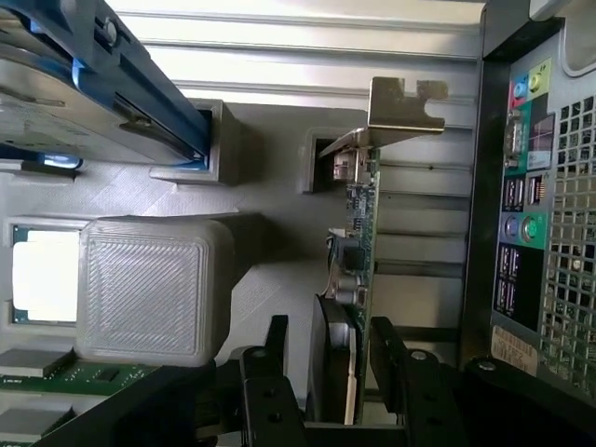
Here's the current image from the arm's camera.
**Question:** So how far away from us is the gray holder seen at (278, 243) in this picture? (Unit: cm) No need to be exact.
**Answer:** 21

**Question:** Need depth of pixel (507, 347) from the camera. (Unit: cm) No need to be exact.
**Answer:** 18

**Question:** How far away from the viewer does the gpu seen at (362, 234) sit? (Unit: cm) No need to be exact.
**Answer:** 14

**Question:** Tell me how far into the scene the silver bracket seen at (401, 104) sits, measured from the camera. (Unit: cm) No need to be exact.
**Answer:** 9

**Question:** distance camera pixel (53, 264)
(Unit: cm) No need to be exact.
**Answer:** 20

